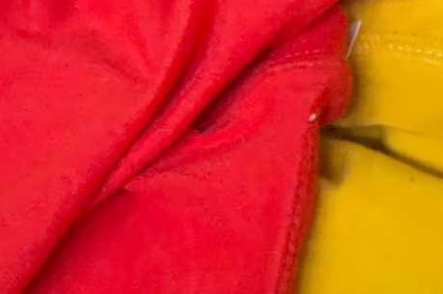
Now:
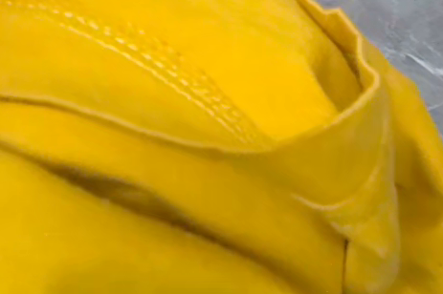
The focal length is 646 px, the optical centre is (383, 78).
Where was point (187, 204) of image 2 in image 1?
out of view
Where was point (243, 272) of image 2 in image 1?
out of view
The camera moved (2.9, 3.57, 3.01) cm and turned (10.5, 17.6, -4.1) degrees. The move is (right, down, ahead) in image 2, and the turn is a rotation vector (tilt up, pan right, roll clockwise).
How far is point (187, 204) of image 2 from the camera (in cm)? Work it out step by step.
Match in image 1: out of view, so can't triangulate
Depth by eye ≈ 11.4 cm
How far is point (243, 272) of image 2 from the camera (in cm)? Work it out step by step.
Match in image 1: out of view, so can't triangulate
Depth by eye ≈ 11.3 cm
